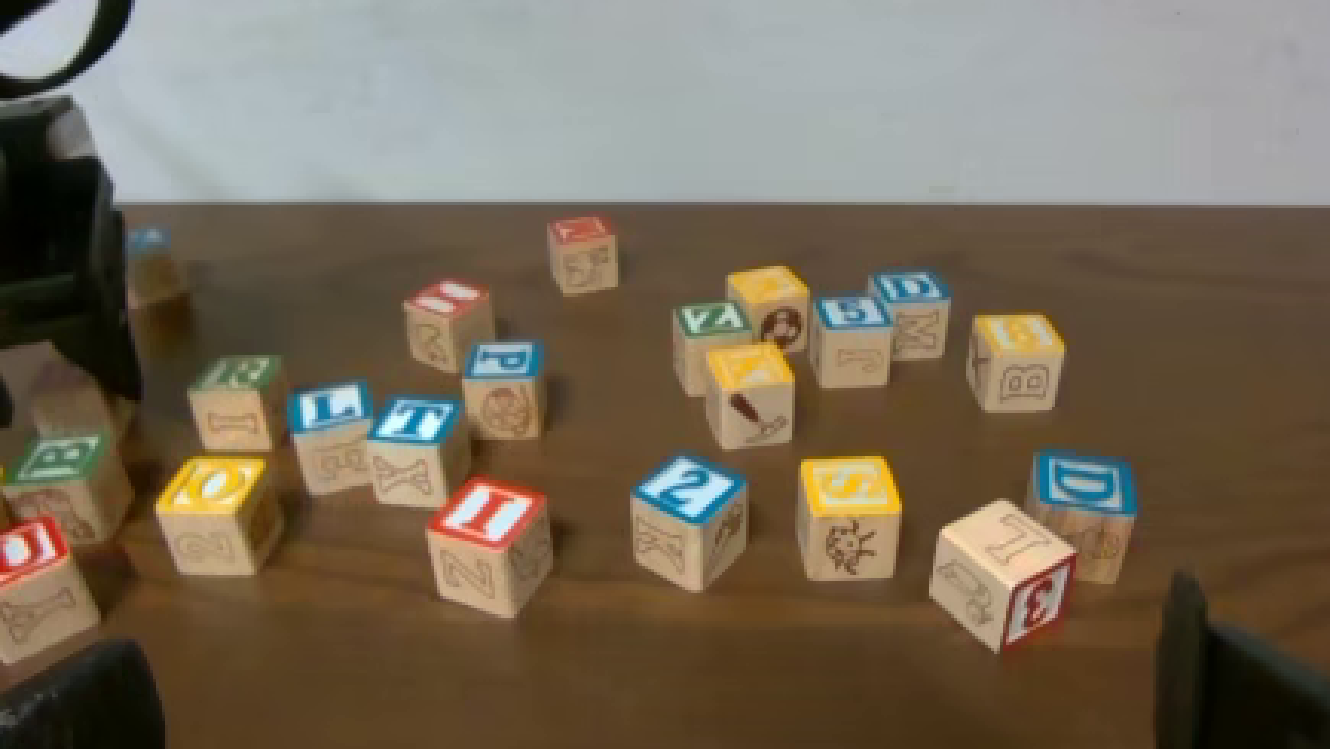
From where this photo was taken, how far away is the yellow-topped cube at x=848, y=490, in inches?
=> 13 in, roughly.
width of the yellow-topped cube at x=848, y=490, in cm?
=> I'd say 3 cm.
